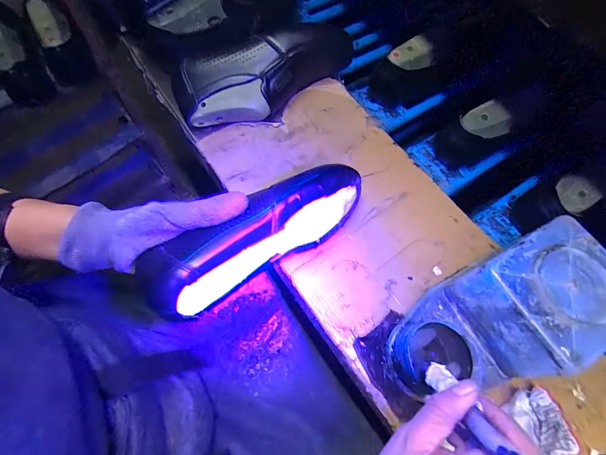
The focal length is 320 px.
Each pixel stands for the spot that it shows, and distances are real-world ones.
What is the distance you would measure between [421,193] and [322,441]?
1.187ft

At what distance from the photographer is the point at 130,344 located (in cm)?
37.5

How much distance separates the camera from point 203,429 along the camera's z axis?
39.4cm

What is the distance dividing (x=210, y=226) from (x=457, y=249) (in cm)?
29.5

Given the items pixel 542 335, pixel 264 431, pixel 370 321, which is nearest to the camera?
pixel 542 335

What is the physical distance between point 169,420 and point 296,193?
29.6 centimetres

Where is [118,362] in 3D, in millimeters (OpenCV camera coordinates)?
(-197, 144, 345)

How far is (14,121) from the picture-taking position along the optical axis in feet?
2.287

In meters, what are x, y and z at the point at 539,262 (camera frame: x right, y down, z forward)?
(0.199, 0.029, 0.272)

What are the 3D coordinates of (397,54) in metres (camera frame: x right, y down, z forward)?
(0.136, -0.247, 0.462)

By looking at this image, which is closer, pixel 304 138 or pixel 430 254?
pixel 430 254

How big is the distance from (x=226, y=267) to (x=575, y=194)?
0.412 metres

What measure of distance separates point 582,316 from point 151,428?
41.8cm

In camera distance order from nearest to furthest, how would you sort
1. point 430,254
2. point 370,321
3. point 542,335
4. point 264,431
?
point 542,335 < point 370,321 < point 430,254 < point 264,431

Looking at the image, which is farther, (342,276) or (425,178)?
(425,178)

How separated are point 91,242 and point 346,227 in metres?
0.271

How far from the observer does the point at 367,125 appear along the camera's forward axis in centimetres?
47.3

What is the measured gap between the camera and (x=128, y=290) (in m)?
0.419

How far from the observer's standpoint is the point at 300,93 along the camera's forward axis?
49.1cm

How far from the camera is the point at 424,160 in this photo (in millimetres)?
490

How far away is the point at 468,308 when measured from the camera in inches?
12.31

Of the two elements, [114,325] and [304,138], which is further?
[304,138]

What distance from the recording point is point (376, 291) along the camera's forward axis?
373 millimetres
